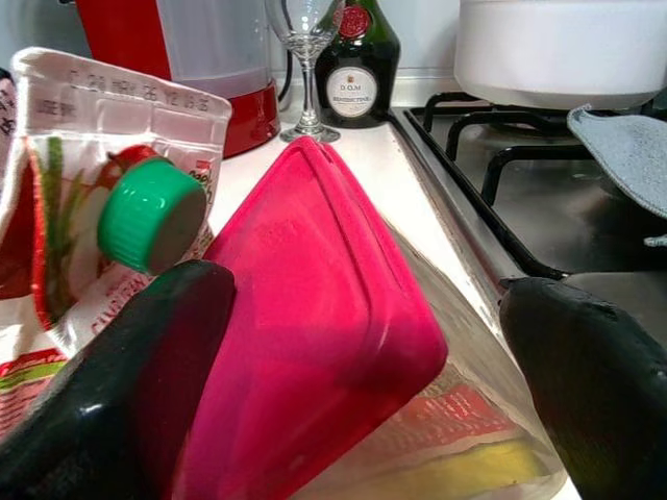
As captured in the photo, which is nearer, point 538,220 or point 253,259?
point 253,259

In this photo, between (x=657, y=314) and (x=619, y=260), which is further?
(x=619, y=260)

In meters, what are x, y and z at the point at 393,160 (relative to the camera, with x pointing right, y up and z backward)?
(0.057, 0.077, -0.392)

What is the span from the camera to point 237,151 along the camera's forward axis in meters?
0.401

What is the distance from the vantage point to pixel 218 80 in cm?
36.6

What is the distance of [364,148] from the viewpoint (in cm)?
42.6

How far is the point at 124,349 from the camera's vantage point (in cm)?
6.1

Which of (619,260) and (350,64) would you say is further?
(350,64)

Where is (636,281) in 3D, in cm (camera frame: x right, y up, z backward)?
(12.9, -1.6, -17.8)

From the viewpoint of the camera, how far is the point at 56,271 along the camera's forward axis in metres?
0.087

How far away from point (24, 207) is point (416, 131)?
15.57 inches

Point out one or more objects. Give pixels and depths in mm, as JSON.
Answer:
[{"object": "pink-lidded container", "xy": [313, 313], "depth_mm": 87}]

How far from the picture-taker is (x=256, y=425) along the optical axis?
83mm

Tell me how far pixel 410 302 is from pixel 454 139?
0.984 ft

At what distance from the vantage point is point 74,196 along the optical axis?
0.086 m

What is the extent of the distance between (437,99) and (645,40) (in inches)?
6.68

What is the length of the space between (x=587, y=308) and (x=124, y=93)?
106mm

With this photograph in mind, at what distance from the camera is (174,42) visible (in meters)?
0.344
